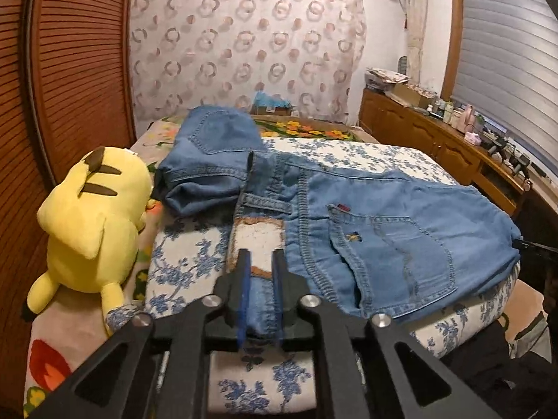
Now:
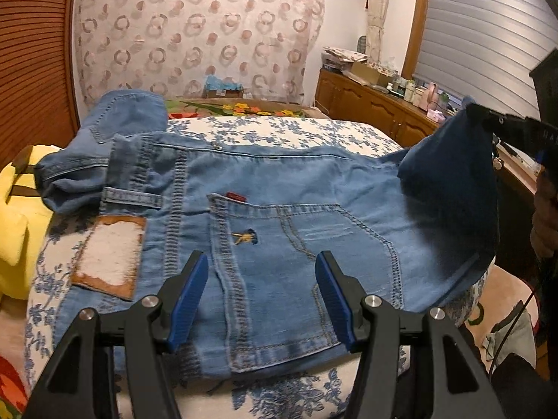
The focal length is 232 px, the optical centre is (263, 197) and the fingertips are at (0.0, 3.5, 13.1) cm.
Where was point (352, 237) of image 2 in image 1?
[420, 240]
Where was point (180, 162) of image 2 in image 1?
[302, 178]
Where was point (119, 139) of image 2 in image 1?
[261, 153]
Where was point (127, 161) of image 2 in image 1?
[265, 174]
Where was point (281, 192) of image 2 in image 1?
[369, 205]
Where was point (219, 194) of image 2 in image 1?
[334, 205]
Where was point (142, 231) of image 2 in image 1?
[282, 230]
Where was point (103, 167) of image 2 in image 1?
[230, 176]
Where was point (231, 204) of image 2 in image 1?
[341, 213]
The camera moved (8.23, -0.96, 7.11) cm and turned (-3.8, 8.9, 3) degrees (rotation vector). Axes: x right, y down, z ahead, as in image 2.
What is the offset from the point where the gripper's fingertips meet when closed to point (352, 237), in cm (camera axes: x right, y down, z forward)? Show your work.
In image 1: (420, 240)
Lens distortion: too large to triangulate
Depth by eye ≈ 21.2 cm
Right of the camera ≈ 8.7 cm
Down from the camera ≈ 4.0 cm
From the fingertips = (right, down, depth) - fingertips = (8.7, 4.0, 21.2) - (0.0, 3.5, 13.1) = (8.7, 0.5, 8.1) cm
Would closing now pinch that exact spot? no
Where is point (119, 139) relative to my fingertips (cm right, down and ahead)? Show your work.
In image 1: (261, 153)
Lens distortion: too large to triangulate
Depth by eye ≈ 17.2 cm
Right of the camera ≈ -12.7 cm
Down from the camera ≈ -5.1 cm
From the fingertips = (right, down, depth) - fingertips = (-12.7, -5.1, 17.2) - (0.0, 3.5, 13.1) = (-12.7, -8.6, 4.1) cm
Would closing now pinch that exact spot? no
